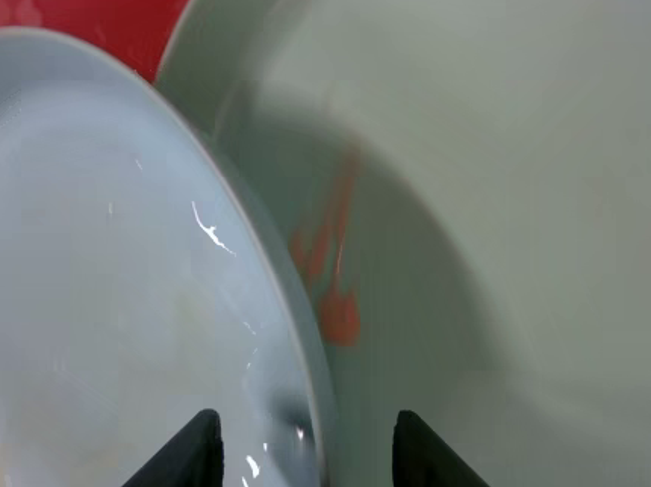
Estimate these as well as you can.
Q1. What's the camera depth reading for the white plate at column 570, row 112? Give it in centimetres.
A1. 10.5 centimetres

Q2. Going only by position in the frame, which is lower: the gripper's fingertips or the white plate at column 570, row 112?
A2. The gripper's fingertips

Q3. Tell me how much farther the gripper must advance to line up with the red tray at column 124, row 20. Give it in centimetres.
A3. 8.9 centimetres

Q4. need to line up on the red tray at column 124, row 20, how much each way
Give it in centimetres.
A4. Left: 5.5 centimetres, up: 7.4 centimetres

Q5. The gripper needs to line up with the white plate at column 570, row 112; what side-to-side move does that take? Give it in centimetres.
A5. Right: 5.6 centimetres

